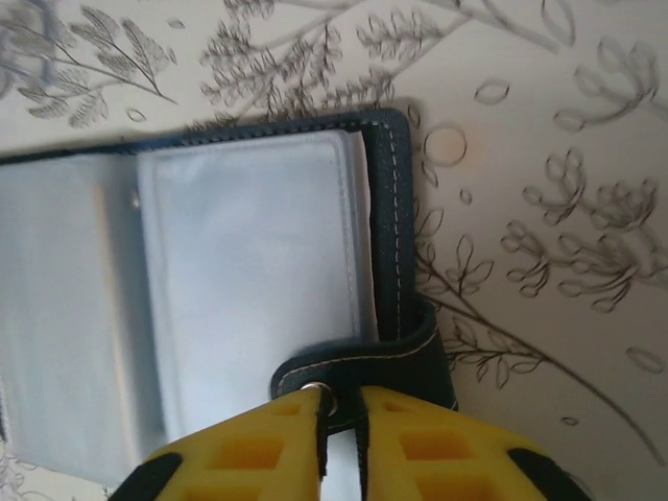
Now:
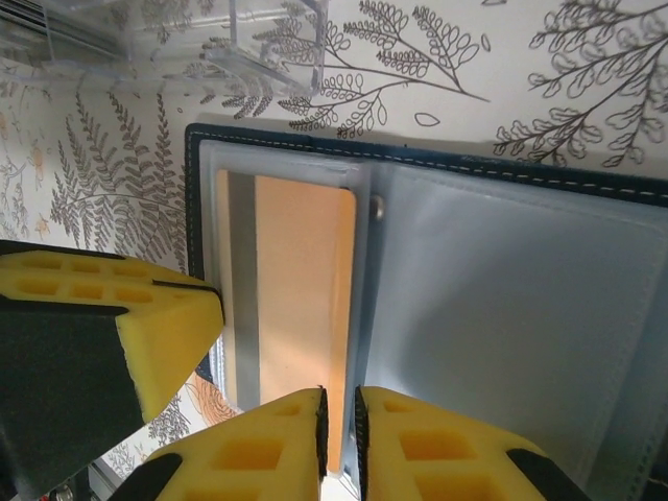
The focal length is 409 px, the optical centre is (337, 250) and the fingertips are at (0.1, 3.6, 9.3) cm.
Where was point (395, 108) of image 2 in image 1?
[113, 103]
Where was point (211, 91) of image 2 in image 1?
out of view
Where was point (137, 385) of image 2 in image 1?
out of view
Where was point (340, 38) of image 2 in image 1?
[68, 36]
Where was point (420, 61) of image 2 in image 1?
[129, 65]
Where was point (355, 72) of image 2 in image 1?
[81, 69]
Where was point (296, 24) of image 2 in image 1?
[28, 17]
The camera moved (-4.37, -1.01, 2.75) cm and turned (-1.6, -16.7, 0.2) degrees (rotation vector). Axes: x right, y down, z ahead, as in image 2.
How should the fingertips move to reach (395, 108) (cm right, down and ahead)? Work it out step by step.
Same point in image 1: (113, 103)
Lens distortion: small
Corrected for the turn = (113, 103) rotated by (1.6, 16.7, -0.2) degrees = (248, 107)
Parallax in x = 248 - 395 = -147 px
Pixels from centre = 248 - 337 = -89 px
Depth = (focal length * move right - pixels from centre * move ahead) / parallax = (409 * (-4.37) - (-89) * 2.75) / (-147) = (-1787.33 - (-244.75)) / (-147) = -1542.58 / (-147) = 10.5 cm
Right of the camera = (x - centre x) * depth / focal length = (395 - 337) * 10.5 / 409 = 1.5 cm
Down from the camera = (y - centre y) * depth / focal length = (108 - 250) * 10.5 / 409 = -3.6 cm
From the fingertips = (right, down, depth) - fingertips = (1.5, -3.6, 10.5) - (0.1, 3.6, 9.3) = (1.4, -7.2, 1.2) cm
Between the fingers? no
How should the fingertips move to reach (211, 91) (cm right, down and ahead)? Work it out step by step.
Same point in image 1: out of view, so can't triangulate
Estimated depth: about 14.3 cm
Right of the camera = (x - centre x) * depth / focal length = (211 - 337) * 14.3 / 409 = -4.4 cm
Down from the camera = (y - centre y) * depth / focal length = (91 - 250) * 14.3 / 409 = -5.6 cm
From the fingertips = (right, down, depth) - fingertips = (-4.4, -5.6, 14.3) - (0.1, 3.6, 9.3) = (-4.5, -9.2, 5.0) cm
Between the fingers? no
